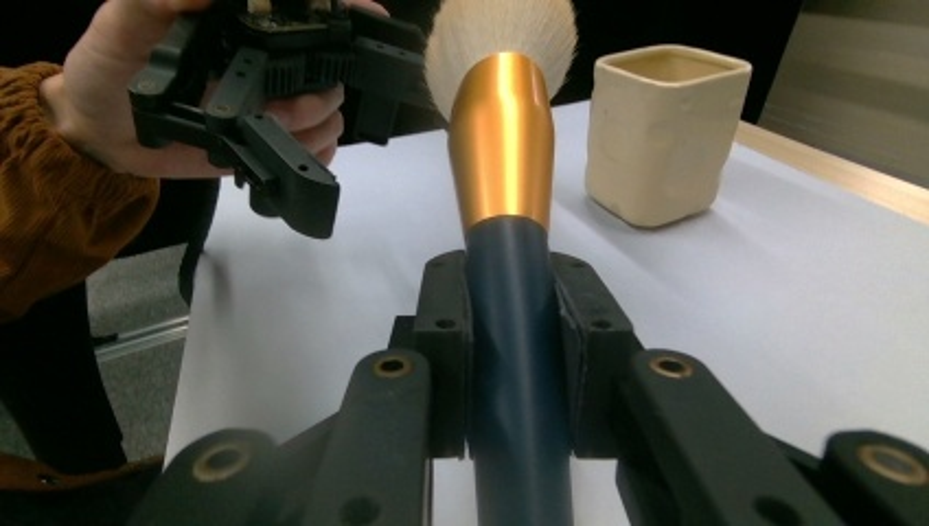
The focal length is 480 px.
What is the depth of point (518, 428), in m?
0.073
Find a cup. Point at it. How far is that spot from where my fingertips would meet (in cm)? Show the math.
Where the fingertips would meet: at (501, 290), depth ≈ 11.2 cm
Cup: at (669, 88), depth ≈ 28.8 cm
Forward = object depth - fingertip depth = 28.8 - 11.2 = 17.6 cm
Right of the fingertips ≈ 11.6 cm
Down from the fingertips ≈ -11.2 cm
Distance = √(forward² + right² + down²) = √(17.6² + 11.6² + (-11.2)²) = 23.9 cm
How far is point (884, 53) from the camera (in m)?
1.163
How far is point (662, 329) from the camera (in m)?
0.272
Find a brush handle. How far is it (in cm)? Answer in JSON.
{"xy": [518, 437], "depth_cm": 7.2}
